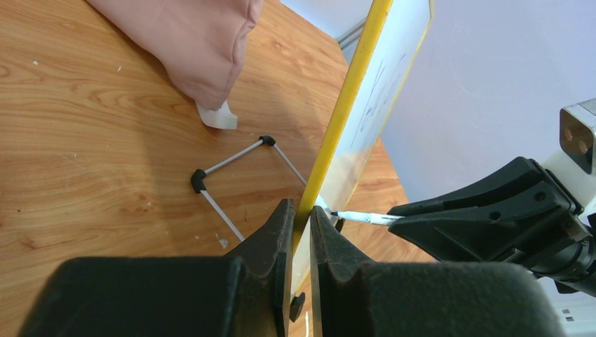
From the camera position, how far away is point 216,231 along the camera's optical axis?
0.961 feet

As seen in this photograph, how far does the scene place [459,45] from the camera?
0.788 meters

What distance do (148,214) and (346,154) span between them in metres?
0.183

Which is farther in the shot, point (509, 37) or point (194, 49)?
point (509, 37)

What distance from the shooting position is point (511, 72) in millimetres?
729

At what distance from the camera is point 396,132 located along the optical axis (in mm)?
875

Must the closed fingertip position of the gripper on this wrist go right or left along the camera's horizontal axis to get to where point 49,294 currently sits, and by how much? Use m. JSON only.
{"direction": "left", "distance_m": 0.027}

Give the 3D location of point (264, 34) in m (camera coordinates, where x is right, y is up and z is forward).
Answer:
(-0.071, 0.251, 0.550)

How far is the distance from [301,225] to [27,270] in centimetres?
17.2

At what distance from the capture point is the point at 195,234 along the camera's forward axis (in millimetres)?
273

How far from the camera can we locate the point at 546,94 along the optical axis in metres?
0.694

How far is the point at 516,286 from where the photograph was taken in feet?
0.109

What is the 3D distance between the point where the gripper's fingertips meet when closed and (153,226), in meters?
0.159

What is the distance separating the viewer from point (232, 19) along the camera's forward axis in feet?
0.971

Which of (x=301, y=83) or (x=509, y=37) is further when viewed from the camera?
(x=509, y=37)

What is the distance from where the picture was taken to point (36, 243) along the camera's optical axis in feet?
0.611

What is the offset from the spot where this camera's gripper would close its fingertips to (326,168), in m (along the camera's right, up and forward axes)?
(0.010, 0.020, -0.024)

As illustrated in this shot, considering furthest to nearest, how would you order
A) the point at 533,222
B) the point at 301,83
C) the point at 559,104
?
the point at 559,104, the point at 301,83, the point at 533,222

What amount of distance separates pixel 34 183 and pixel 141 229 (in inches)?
2.94

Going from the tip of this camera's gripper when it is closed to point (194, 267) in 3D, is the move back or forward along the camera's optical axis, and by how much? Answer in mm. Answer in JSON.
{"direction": "back", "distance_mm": 115}

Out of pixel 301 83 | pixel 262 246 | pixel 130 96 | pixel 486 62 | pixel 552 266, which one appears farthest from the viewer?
pixel 486 62

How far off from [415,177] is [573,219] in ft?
2.160

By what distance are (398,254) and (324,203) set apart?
1.645ft

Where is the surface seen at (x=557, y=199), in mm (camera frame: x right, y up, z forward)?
(173, -19, 203)

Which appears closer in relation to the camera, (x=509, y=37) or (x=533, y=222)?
(x=533, y=222)

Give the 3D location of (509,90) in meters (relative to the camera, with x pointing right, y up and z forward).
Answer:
(0.502, 0.199, 0.731)

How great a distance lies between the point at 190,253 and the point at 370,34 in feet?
0.764
